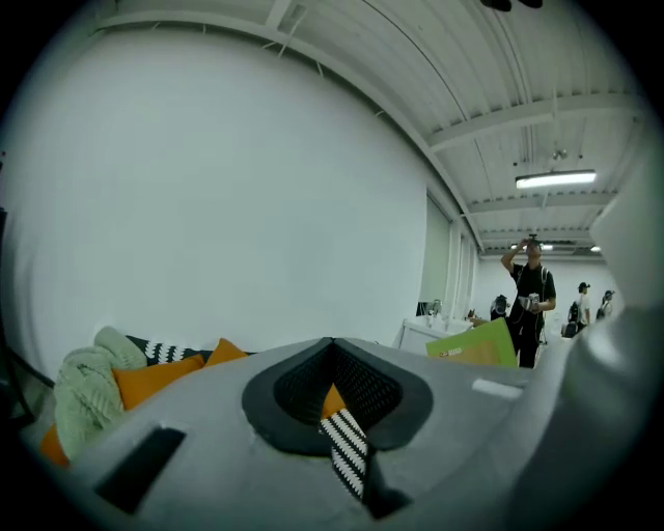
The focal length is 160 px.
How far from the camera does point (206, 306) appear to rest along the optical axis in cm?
55.3

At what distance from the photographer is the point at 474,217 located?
111.51 inches

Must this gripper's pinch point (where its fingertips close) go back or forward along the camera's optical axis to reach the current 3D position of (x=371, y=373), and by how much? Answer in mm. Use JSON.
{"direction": "back", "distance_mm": 45}

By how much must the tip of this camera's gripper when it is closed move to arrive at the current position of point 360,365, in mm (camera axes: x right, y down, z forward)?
(7, 0, -37)

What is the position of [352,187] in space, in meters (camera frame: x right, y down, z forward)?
(0.134, -0.523, 1.001)

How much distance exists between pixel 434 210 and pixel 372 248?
6.409ft

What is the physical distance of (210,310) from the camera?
559mm

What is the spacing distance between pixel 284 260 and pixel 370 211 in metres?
0.729

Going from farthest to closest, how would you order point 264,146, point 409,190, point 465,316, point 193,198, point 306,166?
point 465,316
point 409,190
point 306,166
point 264,146
point 193,198

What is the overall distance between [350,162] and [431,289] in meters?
2.135

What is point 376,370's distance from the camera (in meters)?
0.062

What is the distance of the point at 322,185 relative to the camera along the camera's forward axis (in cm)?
87.0

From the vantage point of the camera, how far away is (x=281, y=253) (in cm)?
74.6

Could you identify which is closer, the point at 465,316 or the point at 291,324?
the point at 291,324

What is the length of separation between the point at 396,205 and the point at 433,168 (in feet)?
4.542

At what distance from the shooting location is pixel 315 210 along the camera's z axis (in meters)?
0.850

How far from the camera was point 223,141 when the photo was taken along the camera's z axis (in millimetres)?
557

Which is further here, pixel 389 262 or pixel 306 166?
pixel 389 262

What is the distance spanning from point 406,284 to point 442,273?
1.666 m

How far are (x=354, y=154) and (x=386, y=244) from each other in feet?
2.415

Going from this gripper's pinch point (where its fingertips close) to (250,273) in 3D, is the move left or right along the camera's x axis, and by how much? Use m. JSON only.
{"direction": "left", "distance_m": 0.381}

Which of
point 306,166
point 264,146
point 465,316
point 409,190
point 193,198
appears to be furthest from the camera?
point 465,316

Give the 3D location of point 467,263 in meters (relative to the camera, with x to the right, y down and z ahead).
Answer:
(3.407, 0.006, 3.241)

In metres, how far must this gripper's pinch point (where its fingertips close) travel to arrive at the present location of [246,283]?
0.674

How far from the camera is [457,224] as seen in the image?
2.677m

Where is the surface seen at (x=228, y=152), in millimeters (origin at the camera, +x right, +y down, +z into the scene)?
(-501, -536, 580)
